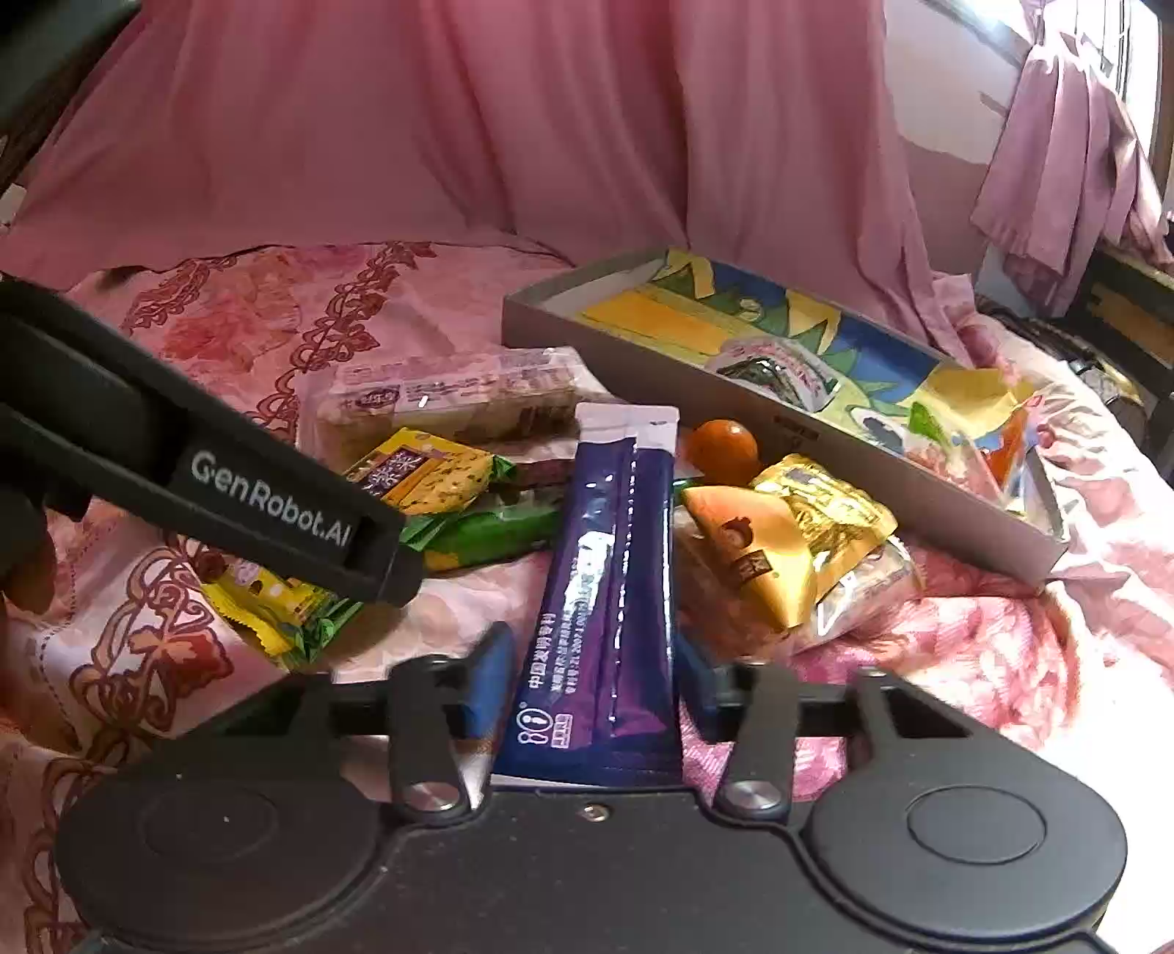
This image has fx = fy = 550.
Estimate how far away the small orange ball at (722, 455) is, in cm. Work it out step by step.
True span ~ 3.0 cm
Edges: (700, 472), (752, 434)
Span in pixels = sqrt((752 - 700)**2 + (472 - 434)**2) = 64 px
Depth = focal length * true span / span in pixels = 550 * 3.0 / 64 = 25.8 cm
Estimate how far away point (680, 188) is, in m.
0.564
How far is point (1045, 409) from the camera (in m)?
0.398
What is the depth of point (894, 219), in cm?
50.9
